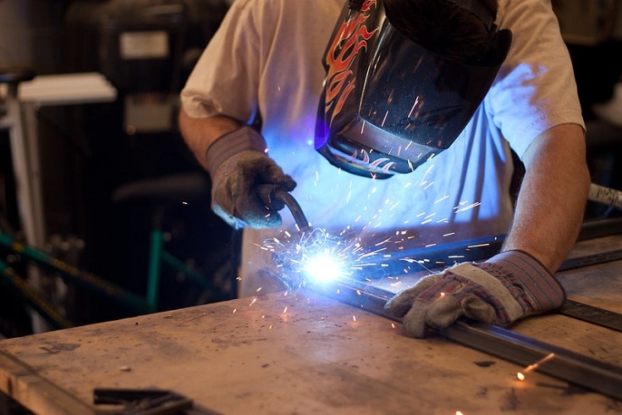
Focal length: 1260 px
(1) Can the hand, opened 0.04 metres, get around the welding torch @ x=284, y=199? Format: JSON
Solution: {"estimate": true}
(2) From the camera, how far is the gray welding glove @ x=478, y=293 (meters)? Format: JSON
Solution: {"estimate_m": 1.7}
